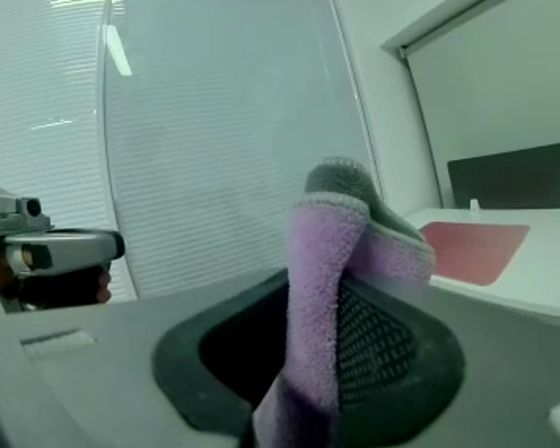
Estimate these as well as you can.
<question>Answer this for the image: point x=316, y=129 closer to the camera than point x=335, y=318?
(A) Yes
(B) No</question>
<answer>(B)</answer>
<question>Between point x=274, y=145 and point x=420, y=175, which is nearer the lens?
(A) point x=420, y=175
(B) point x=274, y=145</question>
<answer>(B)</answer>
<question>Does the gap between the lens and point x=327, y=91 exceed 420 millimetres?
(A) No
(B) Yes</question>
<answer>(B)</answer>
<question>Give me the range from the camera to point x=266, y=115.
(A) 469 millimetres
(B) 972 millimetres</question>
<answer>(B)</answer>
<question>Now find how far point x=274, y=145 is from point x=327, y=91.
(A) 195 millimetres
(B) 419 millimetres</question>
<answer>(B)</answer>
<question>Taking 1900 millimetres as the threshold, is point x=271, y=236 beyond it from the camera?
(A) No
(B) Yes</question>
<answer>(A)</answer>
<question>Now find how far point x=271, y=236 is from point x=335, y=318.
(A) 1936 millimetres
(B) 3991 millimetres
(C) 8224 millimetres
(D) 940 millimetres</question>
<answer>(D)</answer>
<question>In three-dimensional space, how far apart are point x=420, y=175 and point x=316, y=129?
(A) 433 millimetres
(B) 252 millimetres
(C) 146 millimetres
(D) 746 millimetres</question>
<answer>(D)</answer>
